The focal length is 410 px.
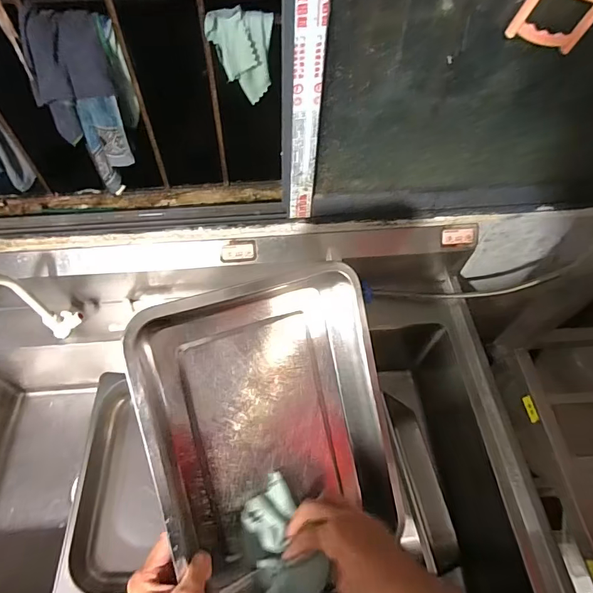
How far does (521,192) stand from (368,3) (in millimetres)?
495

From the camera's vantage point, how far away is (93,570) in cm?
61.3

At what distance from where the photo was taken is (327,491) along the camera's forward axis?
1.688 ft

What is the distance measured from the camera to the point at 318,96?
0.594 meters

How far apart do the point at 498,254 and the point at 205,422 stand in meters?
0.794

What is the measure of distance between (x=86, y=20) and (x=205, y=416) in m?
0.584

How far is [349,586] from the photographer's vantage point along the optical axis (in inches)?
16.29

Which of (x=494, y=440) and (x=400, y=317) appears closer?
(x=494, y=440)

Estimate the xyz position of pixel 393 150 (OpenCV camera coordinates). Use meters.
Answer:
(0.168, -0.255, 0.703)

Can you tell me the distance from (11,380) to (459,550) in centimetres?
112.5

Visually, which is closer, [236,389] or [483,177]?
[236,389]

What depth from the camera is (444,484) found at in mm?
991

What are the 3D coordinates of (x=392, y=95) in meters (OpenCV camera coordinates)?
(0.147, -0.311, 0.617)

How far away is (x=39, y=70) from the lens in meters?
0.596

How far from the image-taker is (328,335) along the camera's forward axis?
50.2 cm

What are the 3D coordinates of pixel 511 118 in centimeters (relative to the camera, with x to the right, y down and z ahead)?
(36.5, -30.7, 70.3)

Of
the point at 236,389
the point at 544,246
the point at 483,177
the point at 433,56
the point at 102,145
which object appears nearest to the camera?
the point at 236,389

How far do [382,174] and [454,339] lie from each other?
0.395m

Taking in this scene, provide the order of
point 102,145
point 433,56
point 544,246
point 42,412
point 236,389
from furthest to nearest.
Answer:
point 42,412 → point 544,246 → point 102,145 → point 433,56 → point 236,389

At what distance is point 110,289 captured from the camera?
90.5 centimetres

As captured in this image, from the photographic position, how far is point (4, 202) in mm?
854

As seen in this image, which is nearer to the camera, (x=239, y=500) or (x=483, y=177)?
(x=239, y=500)

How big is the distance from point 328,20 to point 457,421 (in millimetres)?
783
